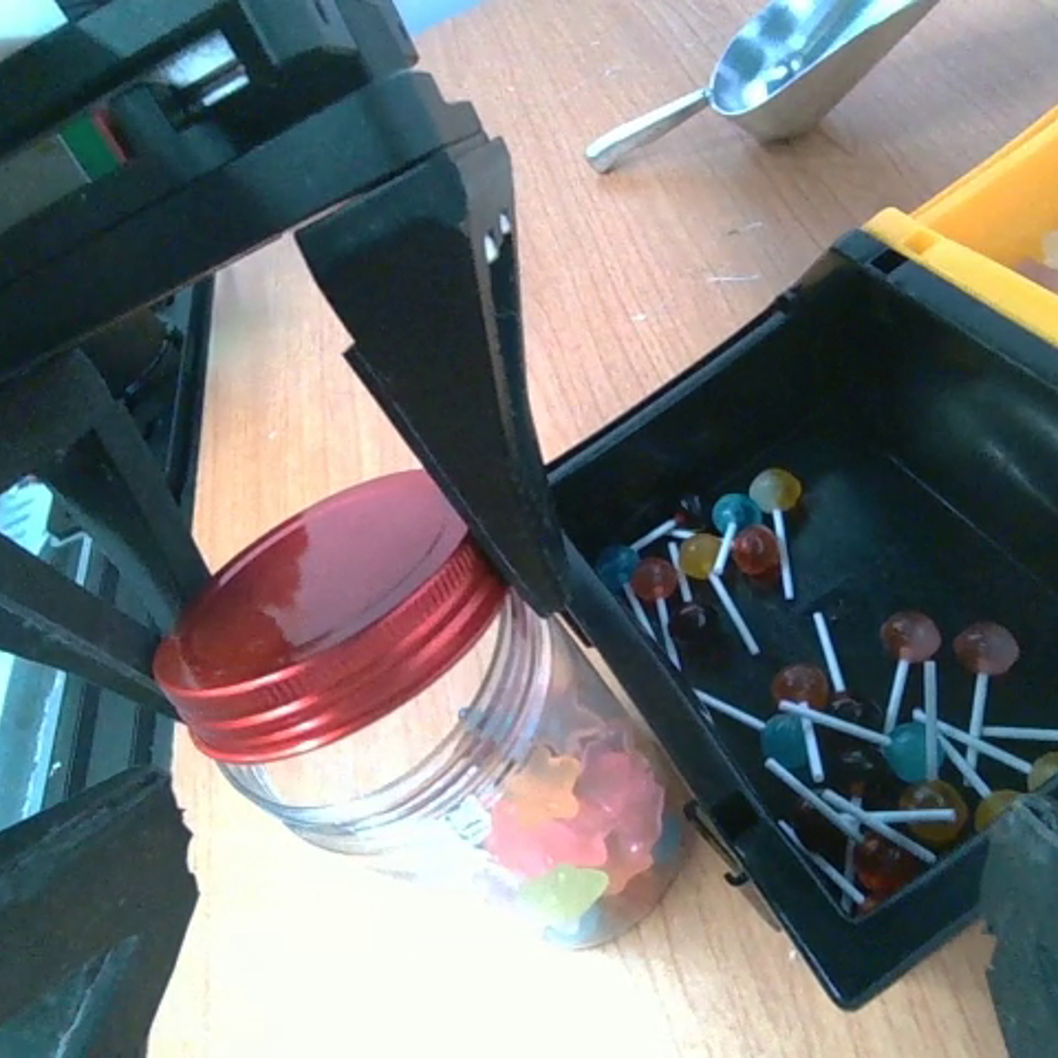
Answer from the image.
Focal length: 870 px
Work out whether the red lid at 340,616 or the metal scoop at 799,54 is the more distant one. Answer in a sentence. Comparing how far the red lid at 340,616 and the metal scoop at 799,54 are from the camera, the farther is the metal scoop.
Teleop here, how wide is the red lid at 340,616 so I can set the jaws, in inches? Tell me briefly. Measured across, the red lid at 340,616 comes to 2.1 in.
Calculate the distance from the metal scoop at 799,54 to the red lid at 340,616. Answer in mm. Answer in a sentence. The distance from the metal scoop at 799,54 to the red lid at 340,616 is 346 mm.
